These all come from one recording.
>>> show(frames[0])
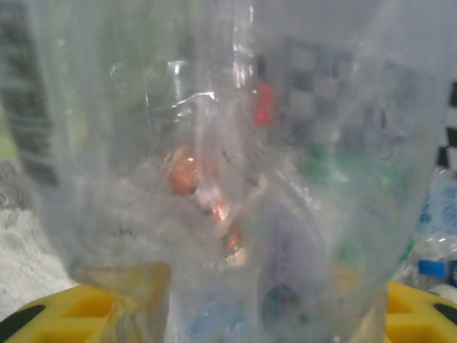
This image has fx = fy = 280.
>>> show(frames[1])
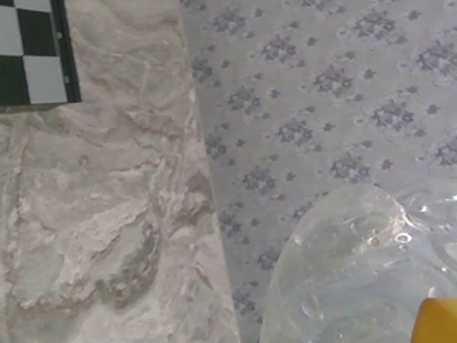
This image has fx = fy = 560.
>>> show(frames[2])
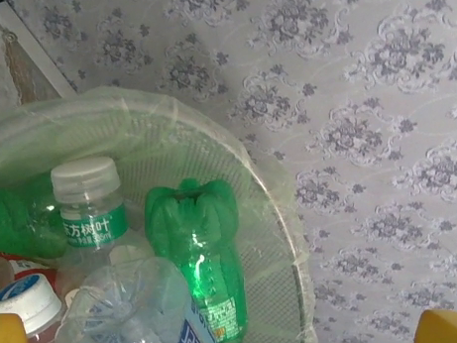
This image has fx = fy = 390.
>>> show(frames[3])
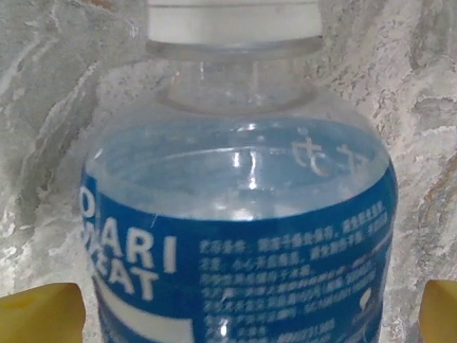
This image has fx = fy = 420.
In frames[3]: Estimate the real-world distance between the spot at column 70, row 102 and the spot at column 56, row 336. 2.1 in
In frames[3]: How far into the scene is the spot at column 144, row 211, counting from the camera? 2.7 in
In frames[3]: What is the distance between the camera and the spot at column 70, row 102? 4.1 in
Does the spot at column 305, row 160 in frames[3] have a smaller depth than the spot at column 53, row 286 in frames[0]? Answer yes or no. yes
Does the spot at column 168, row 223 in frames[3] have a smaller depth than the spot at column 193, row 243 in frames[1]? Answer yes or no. yes
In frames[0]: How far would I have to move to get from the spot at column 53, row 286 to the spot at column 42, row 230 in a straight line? 2.6 in
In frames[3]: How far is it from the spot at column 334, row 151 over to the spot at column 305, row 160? 0.3 in
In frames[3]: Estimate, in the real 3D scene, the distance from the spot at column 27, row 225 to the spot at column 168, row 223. 2.5 in
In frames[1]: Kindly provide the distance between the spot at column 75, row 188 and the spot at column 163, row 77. 8.4 in
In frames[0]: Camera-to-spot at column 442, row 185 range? 16.2 in
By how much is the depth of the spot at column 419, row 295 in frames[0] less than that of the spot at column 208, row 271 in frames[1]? 25.3 in
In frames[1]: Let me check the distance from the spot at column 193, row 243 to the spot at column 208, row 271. 1.9 in
